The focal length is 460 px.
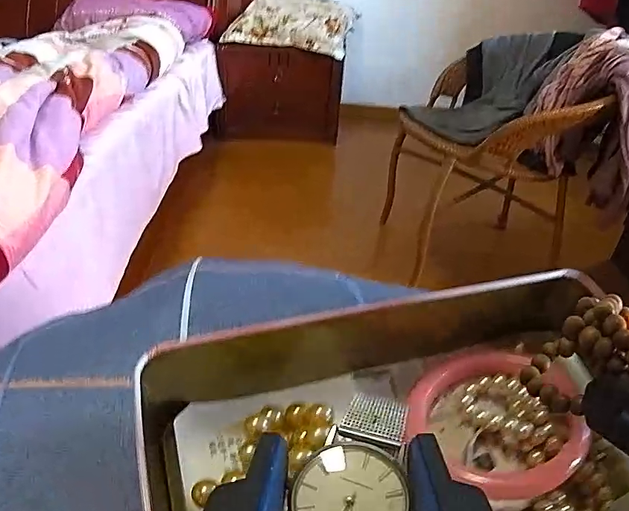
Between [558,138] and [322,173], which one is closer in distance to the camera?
[558,138]

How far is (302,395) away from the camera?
18.8 centimetres

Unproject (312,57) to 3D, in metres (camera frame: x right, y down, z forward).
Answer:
(-0.018, -0.827, 1.786)

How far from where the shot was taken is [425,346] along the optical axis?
0.200 metres

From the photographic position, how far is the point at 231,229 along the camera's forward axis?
143.9 centimetres

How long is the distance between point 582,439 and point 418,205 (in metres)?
1.514

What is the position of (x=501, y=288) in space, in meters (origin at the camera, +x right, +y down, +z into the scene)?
(0.081, 0.013, 0.187)

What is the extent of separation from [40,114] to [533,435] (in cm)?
81.9

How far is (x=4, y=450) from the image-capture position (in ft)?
0.500

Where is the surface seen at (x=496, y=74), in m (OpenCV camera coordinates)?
(0.515, -0.550, 1.198)

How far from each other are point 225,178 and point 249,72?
19.53 inches

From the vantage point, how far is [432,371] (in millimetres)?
195

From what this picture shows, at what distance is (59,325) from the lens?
0.220 metres

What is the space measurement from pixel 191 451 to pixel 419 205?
1.534 meters

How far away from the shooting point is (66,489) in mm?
146

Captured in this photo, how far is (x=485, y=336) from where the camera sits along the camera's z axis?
0.682 ft

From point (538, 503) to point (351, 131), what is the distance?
85.08 inches

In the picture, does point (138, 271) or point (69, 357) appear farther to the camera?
point (138, 271)

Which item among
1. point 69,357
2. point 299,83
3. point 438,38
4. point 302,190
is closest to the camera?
point 69,357

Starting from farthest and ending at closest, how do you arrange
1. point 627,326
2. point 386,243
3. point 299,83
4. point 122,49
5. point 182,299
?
point 299,83 → point 386,243 → point 122,49 → point 182,299 → point 627,326

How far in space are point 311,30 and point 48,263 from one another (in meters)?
1.487

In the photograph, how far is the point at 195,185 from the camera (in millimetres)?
1672

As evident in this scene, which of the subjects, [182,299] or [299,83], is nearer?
[182,299]
